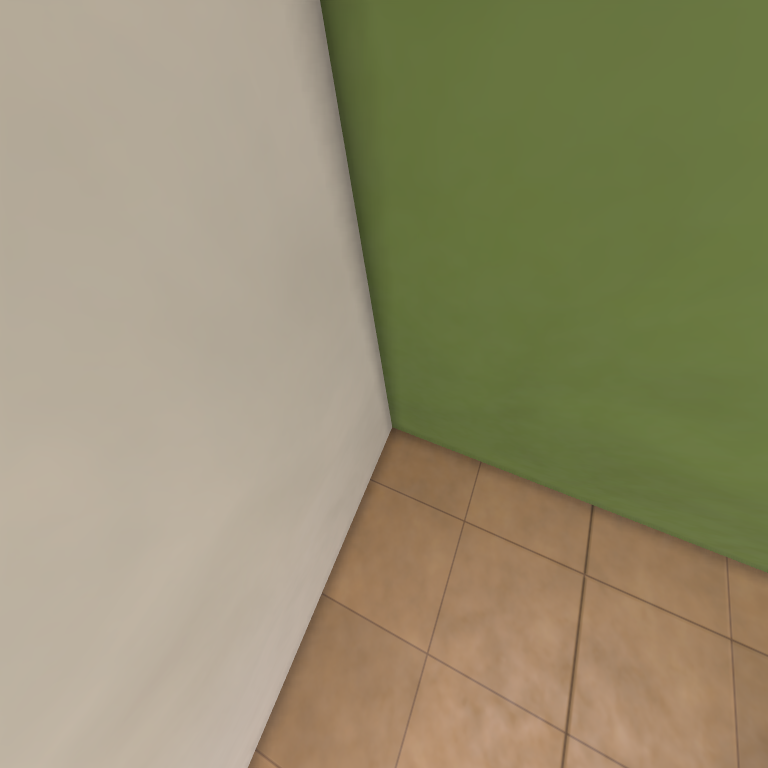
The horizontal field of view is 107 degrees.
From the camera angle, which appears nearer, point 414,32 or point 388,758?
point 414,32

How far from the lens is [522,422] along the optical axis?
595mm

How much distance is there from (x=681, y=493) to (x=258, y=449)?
81.3 centimetres

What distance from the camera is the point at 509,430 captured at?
0.655 m

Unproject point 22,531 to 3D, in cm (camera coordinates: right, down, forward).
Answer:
(-17.1, 7.0, 13.4)

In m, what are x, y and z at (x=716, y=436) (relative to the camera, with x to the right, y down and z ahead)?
(0.465, 0.073, 0.396)

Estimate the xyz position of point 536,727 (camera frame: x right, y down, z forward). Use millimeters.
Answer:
(371, 836, 690)

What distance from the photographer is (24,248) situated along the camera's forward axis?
10.6 centimetres

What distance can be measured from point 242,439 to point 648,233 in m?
0.385

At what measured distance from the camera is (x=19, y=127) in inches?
3.81

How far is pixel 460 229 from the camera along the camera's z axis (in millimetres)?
286

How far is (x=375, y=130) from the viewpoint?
0.789 feet

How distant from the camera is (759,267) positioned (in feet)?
0.710

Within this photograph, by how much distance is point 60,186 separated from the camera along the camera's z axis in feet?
0.360

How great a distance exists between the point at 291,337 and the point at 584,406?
1.511ft

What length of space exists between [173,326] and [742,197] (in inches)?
14.77

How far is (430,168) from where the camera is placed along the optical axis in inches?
9.79

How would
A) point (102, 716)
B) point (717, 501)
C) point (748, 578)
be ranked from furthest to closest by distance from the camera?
point (748, 578) → point (717, 501) → point (102, 716)

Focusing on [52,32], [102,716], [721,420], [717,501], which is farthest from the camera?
[717,501]

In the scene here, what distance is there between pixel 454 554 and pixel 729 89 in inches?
38.44

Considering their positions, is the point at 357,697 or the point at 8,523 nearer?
the point at 8,523

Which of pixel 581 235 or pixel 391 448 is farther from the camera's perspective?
pixel 391 448

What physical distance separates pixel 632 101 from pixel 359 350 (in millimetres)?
373
